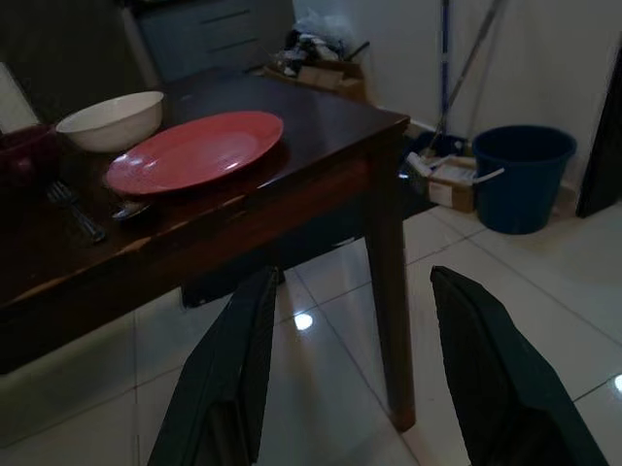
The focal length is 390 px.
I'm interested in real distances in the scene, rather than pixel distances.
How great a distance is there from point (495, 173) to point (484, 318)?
1.181m

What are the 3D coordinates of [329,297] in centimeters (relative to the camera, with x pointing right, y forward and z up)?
(5.6, 117.3, -20.6)

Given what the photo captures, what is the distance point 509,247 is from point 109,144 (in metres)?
1.120

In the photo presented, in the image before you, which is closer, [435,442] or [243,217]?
[243,217]

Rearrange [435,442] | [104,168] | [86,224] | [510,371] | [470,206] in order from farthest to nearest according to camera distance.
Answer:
[470,206] → [435,442] → [104,168] → [86,224] → [510,371]

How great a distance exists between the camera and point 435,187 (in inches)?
56.21

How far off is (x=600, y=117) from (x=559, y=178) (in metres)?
0.216

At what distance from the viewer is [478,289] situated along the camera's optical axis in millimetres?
91

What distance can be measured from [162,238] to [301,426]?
2.298 feet

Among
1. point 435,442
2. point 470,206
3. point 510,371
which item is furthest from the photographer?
point 470,206

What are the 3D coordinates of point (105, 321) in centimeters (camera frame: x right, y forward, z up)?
(-18.4, 35.0, -8.4)

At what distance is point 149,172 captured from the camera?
17.10 inches

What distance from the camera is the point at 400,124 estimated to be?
420 millimetres

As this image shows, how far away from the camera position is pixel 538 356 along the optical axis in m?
0.072

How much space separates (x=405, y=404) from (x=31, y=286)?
68.4cm

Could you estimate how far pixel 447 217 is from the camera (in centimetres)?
138.4

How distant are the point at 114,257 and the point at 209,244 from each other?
81 millimetres

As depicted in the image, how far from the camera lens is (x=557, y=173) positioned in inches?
43.14

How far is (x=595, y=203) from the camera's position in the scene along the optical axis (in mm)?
1230

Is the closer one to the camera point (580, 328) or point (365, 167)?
point (365, 167)

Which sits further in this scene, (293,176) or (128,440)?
(128,440)

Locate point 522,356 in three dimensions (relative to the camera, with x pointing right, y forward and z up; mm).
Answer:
(38, 70, -23)

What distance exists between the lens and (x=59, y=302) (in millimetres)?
311
